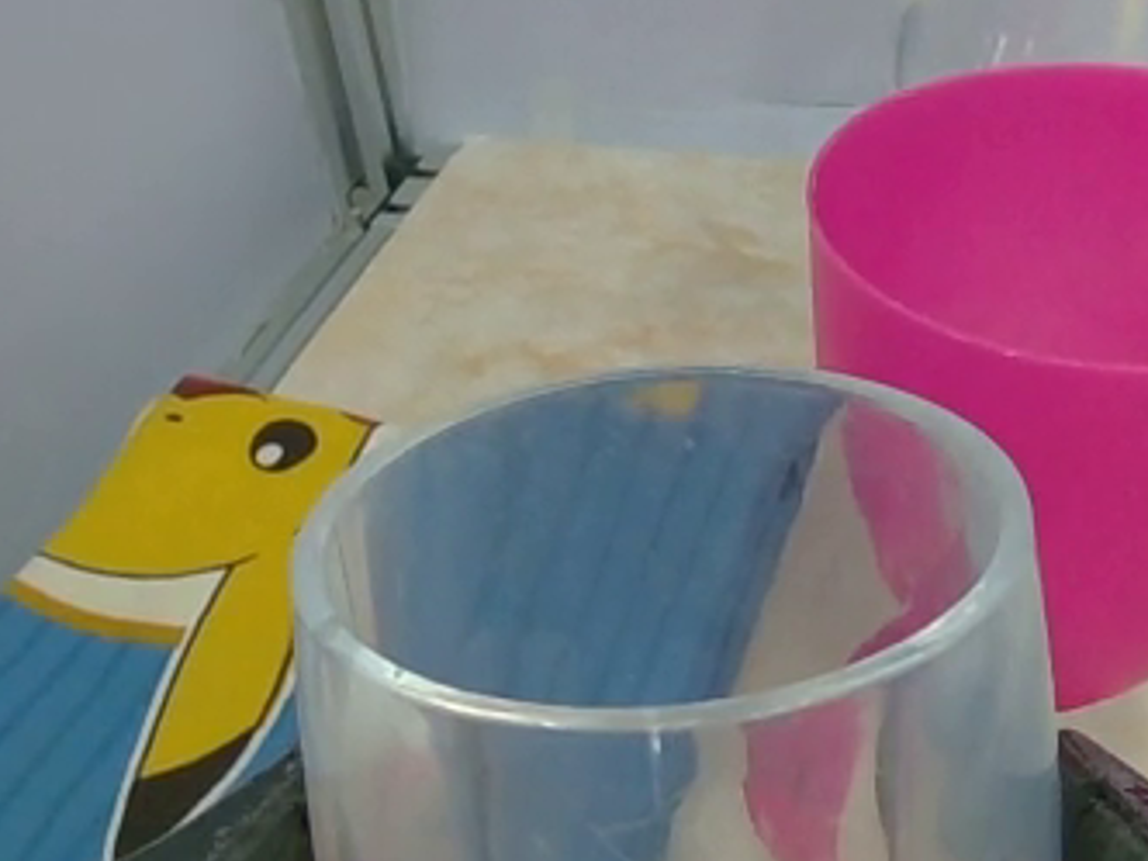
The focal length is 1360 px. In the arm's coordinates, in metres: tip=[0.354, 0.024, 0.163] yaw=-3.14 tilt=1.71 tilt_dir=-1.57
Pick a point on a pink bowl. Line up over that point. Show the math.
Pink bowl: pixel (1139, 267)
Going straight down, the gripper lands at: (707, 763)
Error right in the picture ≈ 0.072 m
Error up in the picture ≈ 0.107 m
Picture right, in the arm's axes = (cos(yaw), sin(yaw)) = (cos(-3.14), sin(-3.14)) = (-1.000, -0.002)
Picture up, in the arm's axes = (-sin(yaw), cos(yaw)) = (0.002, -1.000)
Move = error right × picture right + error up × picture up = 0.072 × (-1.000, -0.002) + 0.107 × (0.002, -1.000) = (-0.072, -0.107) m
Target = tip + move = (0.354, 0.024) + (-0.072, -0.107) = (0.282, -0.083) m
Distance to move = √((-0.072)² + (-0.107)²) = 0.129 m
Lined up before the move (within 0.02 m)? 0.129 ≥ 0.02, so no
